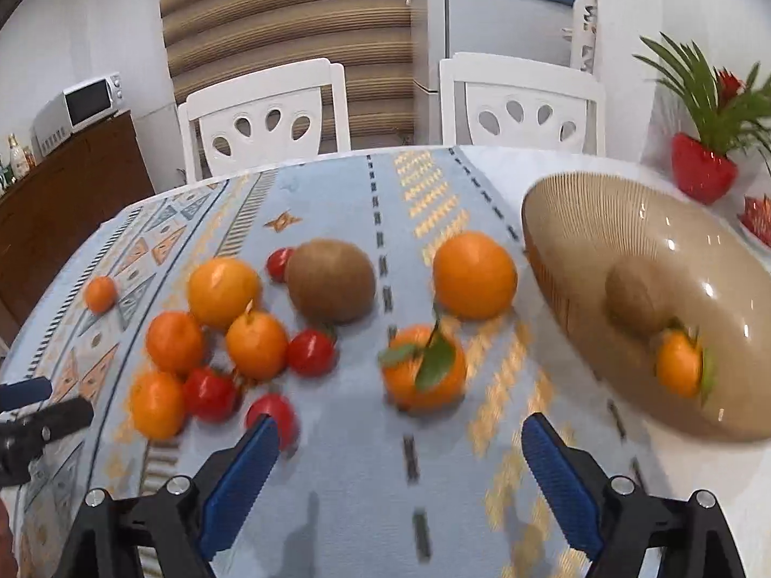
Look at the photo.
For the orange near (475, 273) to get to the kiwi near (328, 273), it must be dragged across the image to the left.
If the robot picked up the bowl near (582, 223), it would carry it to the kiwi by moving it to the left in the frame.
